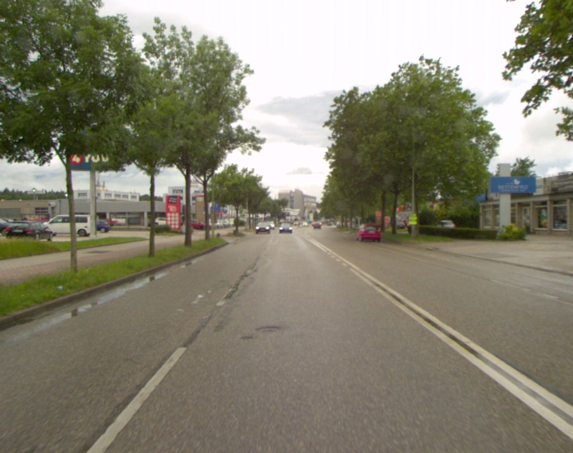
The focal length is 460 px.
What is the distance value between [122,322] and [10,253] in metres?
13.7

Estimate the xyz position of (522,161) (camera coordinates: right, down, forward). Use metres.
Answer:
(29.76, -8.15, 57.94)

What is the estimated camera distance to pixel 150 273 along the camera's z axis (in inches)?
602

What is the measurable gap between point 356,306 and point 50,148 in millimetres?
7658

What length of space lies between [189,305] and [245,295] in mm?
1538

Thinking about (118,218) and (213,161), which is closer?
(213,161)

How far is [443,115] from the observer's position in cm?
3477

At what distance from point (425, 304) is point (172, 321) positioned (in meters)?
4.81

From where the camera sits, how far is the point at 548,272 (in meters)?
15.4

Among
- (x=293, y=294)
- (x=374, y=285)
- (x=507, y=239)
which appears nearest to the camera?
(x=293, y=294)

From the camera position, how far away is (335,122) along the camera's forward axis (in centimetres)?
4150

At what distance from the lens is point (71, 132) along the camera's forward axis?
1075 cm

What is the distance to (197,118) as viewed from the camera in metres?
17.9

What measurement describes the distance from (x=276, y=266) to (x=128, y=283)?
5.59 meters

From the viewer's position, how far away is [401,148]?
37079mm

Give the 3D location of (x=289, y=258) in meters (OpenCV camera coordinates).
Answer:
(0.14, 1.43, 20.68)

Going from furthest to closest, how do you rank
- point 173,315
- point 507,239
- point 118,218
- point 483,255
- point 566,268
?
point 118,218 → point 507,239 → point 483,255 → point 566,268 → point 173,315

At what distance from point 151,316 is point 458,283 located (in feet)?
25.7

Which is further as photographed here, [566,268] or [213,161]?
[213,161]

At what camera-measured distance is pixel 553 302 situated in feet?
31.4

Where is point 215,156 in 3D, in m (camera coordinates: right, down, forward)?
(-4.86, -4.78, 31.74)

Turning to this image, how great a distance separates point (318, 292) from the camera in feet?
35.1

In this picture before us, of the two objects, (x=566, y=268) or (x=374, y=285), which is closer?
(x=374, y=285)
